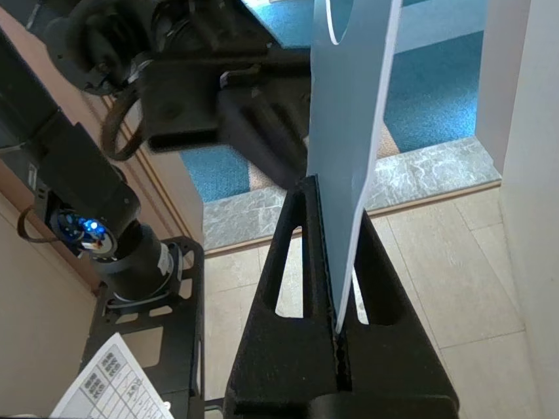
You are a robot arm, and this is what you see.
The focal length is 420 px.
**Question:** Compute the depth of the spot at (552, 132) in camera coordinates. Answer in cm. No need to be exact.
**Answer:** Estimated at 71 centimeters.

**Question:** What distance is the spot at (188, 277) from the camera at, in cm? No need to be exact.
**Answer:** The spot at (188, 277) sits about 57 centimeters away.

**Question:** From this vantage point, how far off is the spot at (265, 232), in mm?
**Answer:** The camera is 1306 millimeters from the spot at (265, 232).

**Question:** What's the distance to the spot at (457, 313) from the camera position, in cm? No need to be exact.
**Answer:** Looks like 98 centimeters.

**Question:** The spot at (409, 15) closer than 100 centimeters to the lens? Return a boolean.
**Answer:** false

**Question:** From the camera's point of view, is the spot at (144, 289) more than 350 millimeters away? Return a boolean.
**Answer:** true

